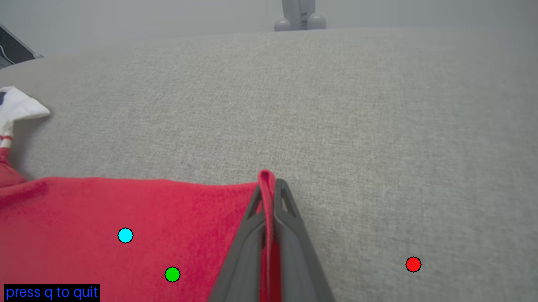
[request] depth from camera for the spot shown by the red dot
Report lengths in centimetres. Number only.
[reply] 8.5
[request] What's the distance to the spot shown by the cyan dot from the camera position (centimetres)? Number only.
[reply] 10.9
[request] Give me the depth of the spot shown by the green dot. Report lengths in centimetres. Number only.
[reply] 9.5
